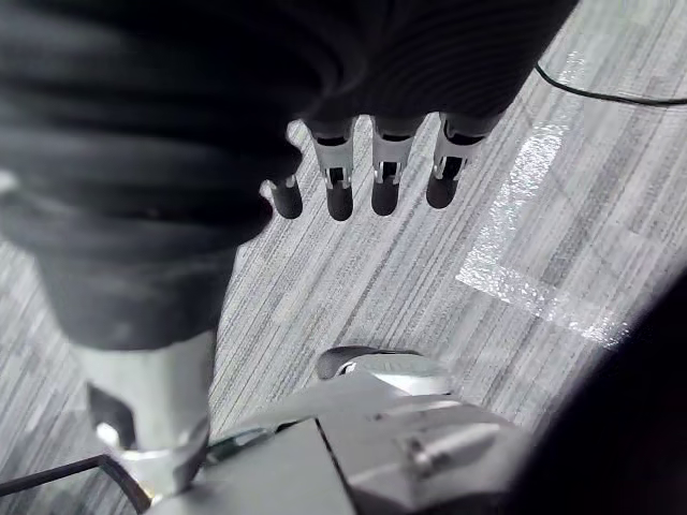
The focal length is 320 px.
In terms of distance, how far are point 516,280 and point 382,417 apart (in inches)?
18.92

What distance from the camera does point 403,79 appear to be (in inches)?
3.06

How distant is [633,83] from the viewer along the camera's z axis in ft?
1.701

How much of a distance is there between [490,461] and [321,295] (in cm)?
52.9

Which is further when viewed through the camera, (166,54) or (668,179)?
(668,179)

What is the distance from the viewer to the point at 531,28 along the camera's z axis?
65mm

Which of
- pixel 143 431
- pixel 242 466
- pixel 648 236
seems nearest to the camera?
pixel 143 431

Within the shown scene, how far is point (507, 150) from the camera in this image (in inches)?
22.25

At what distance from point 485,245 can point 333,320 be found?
0.302 meters

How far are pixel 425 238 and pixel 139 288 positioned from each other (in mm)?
571

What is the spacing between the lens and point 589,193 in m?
0.513

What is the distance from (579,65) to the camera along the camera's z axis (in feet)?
1.805

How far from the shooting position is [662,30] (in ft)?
1.690

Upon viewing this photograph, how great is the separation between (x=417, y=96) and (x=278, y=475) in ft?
0.377

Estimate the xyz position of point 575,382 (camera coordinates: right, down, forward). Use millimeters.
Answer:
(354, 165, 476)

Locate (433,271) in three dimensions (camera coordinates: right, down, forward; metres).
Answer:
(0.173, 0.003, 0.572)

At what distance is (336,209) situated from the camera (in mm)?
187

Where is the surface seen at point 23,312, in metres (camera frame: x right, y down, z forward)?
(-1.029, 0.140, 1.059)

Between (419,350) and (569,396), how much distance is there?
221mm

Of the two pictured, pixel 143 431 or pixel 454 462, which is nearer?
pixel 143 431

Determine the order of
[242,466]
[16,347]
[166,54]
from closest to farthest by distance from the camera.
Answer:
[166,54] → [242,466] → [16,347]

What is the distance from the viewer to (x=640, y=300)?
1.538 ft

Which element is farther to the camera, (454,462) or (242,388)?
(242,388)
